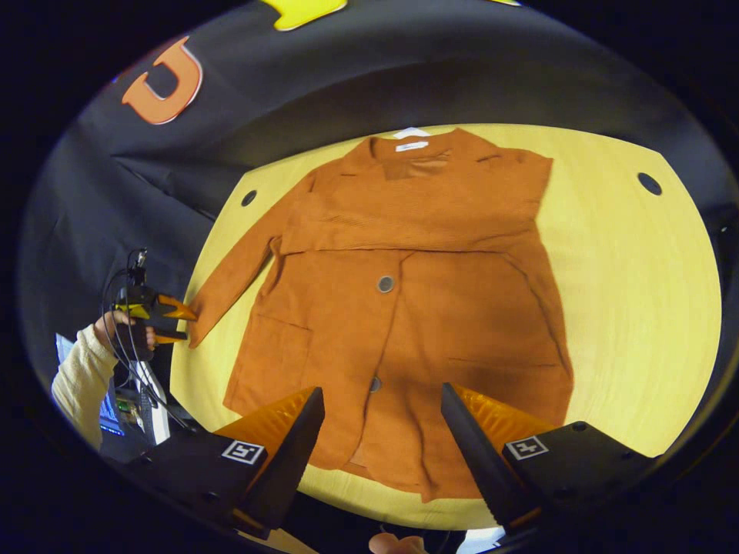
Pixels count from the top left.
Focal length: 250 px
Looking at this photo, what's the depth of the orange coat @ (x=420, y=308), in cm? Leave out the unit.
26.5

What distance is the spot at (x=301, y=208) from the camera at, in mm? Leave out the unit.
397

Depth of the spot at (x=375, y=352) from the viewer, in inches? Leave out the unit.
10.3

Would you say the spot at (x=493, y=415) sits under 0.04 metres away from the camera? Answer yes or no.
No.

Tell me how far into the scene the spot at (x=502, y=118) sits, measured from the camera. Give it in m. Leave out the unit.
0.314

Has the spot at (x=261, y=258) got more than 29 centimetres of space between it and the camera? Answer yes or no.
Yes.

